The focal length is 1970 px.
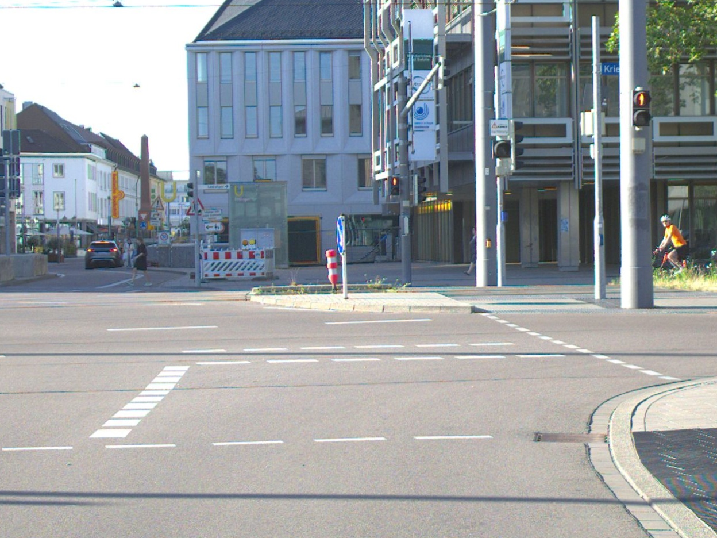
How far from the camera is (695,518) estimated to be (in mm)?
10101

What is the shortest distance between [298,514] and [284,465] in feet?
6.86

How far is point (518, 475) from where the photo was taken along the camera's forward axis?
38.5ft

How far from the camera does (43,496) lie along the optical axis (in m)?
10.9

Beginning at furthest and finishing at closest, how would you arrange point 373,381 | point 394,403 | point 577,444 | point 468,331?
point 468,331 → point 373,381 → point 394,403 → point 577,444

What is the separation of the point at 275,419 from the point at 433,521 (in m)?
5.11

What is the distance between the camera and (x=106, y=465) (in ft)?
40.2

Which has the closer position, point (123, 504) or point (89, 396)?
point (123, 504)

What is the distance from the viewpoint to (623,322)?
87.0ft

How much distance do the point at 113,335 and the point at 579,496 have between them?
14734 mm

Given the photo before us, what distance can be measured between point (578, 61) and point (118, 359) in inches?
1855

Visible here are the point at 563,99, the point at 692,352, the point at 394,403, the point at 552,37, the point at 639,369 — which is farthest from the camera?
the point at 563,99

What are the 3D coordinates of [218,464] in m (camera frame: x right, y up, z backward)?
(-0.87, -1.21, -12.26)

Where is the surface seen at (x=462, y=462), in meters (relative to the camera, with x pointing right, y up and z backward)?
(0.65, -1.21, -12.37)

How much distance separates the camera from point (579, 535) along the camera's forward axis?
9413mm

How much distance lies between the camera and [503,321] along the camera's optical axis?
26.6 m

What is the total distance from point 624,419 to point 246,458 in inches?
141

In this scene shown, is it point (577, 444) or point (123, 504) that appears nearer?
point (123, 504)

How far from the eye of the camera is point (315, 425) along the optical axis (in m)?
14.5

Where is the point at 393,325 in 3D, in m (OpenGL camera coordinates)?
(0.47, -0.75, -26.48)

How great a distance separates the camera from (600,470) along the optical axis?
474 inches

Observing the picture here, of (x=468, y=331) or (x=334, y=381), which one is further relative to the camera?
(x=468, y=331)

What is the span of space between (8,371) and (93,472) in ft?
27.4
